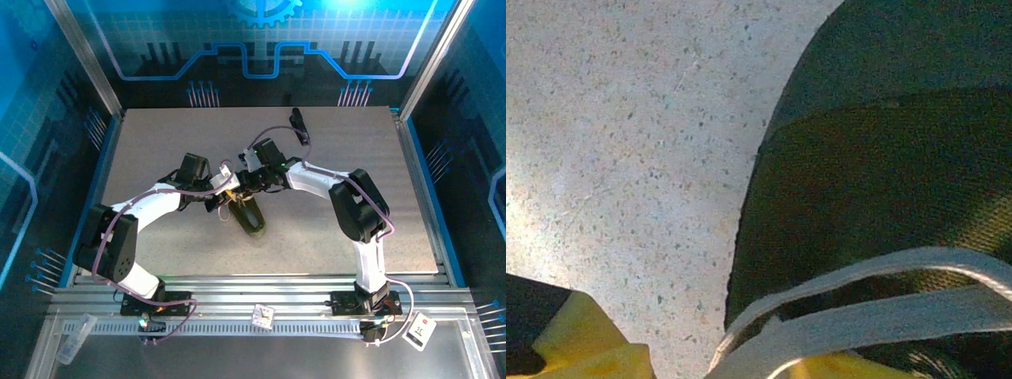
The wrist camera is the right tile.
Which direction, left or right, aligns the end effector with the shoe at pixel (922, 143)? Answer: right
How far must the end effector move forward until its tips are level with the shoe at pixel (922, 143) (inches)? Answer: 1.2 inches
